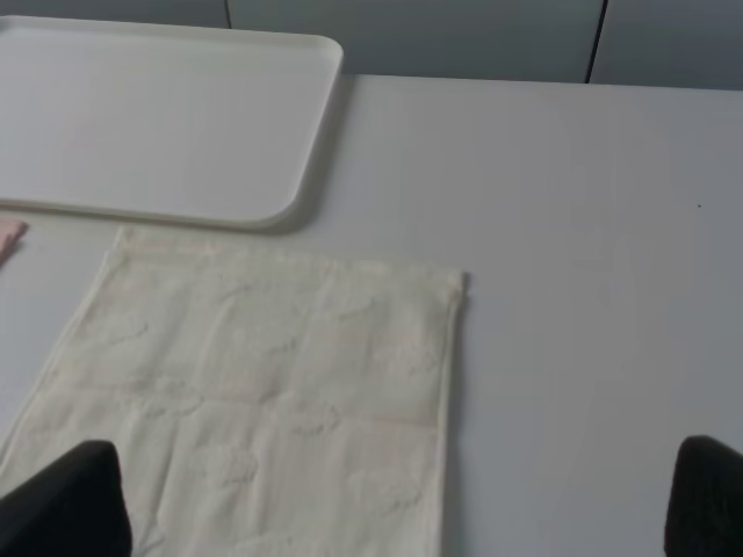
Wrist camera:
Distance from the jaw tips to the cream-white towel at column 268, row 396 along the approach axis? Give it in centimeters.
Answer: 27.1 centimeters.
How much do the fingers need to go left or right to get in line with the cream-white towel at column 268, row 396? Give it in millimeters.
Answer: Left: 65 millimeters.
